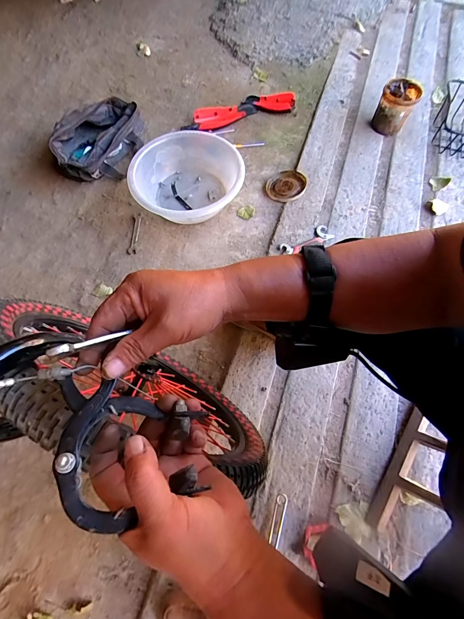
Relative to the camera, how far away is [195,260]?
3.087ft

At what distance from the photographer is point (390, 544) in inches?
25.94

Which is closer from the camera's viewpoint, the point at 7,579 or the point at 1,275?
the point at 7,579

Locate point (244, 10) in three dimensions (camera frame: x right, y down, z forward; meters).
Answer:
(0.056, -1.352, 1.420)

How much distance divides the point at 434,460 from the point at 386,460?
10.6cm

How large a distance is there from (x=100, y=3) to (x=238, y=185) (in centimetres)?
144.6

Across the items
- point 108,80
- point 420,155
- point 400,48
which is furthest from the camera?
point 108,80

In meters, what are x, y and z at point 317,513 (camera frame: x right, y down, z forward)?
(0.179, 0.428, 0.682)

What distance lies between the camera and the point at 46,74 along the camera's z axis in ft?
4.17

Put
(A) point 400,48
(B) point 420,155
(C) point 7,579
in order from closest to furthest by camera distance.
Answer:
(C) point 7,579, (B) point 420,155, (A) point 400,48

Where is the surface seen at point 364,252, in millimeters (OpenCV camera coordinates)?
(118, -51, 286)

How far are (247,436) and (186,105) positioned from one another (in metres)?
1.24

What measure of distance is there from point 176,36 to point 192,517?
1814 millimetres

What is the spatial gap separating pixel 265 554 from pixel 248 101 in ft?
4.46

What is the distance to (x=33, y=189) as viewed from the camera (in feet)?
3.41

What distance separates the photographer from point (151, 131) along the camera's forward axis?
1.17 metres

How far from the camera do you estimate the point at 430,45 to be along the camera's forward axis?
1126mm

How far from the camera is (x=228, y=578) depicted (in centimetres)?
21.3

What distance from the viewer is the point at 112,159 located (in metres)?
1.04

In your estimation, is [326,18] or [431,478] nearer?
[431,478]

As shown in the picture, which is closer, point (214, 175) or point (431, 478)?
point (431, 478)

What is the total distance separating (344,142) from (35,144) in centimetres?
107.5

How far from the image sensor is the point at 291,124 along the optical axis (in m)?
1.14
